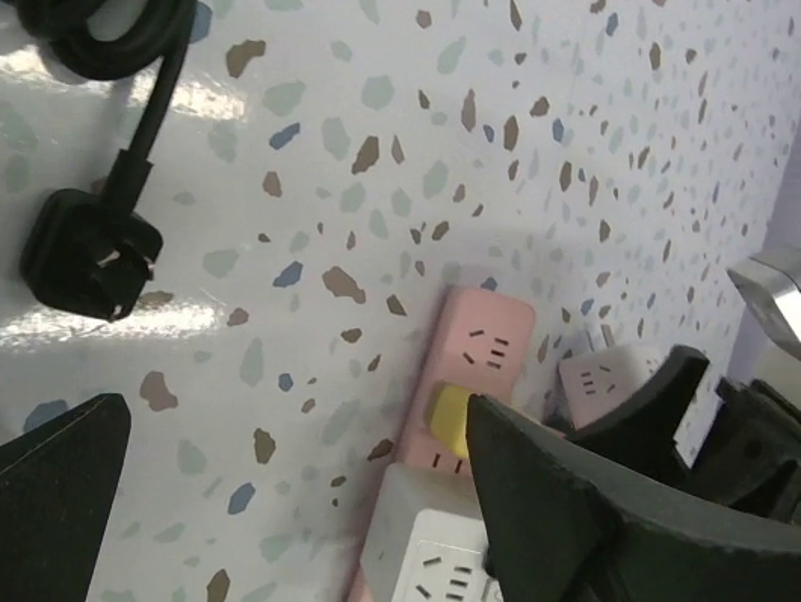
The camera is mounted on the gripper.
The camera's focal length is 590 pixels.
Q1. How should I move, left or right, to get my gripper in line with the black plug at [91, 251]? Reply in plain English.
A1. Looks like left.

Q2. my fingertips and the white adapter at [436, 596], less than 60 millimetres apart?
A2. No

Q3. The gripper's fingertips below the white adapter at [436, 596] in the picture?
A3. No.

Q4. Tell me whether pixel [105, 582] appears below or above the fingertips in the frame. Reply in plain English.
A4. Pixel [105, 582] appears below the fingertips in the frame.

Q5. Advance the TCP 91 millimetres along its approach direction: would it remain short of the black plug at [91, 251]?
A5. No

